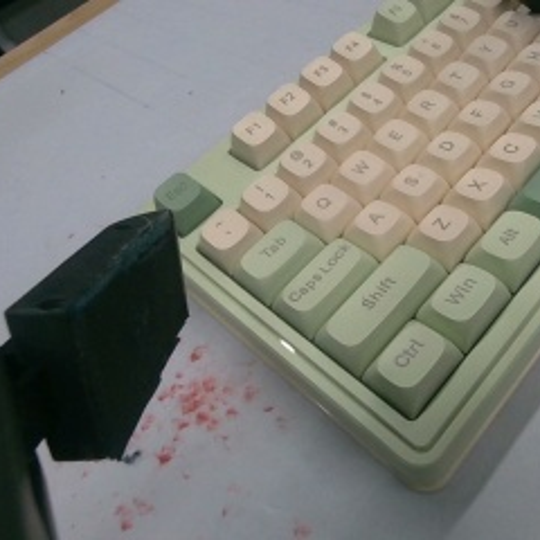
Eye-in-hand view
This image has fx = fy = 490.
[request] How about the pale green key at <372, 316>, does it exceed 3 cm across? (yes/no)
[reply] no
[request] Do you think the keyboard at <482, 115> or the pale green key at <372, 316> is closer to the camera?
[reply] pale green key
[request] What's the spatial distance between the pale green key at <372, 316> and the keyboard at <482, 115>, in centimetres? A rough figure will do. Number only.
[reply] 9
